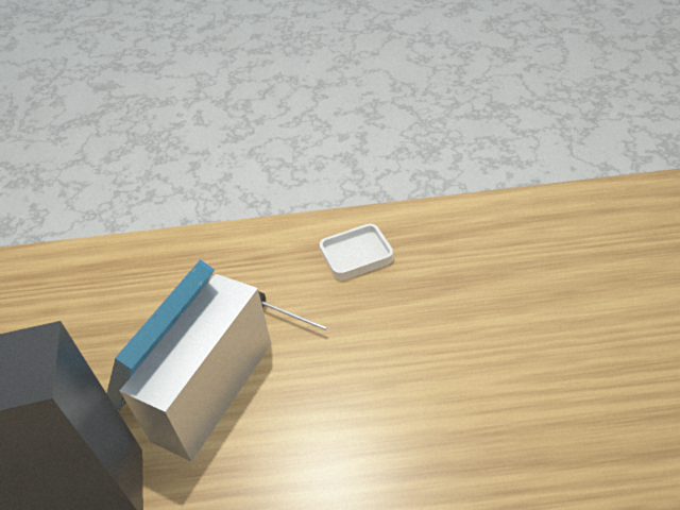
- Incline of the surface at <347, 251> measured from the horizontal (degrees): 0 deg
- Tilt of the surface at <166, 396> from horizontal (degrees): 0 deg
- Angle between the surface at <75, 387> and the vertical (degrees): 0 deg
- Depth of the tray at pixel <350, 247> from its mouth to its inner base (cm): 1 cm
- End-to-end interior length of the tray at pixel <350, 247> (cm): 6 cm
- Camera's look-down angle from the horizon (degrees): 46 deg
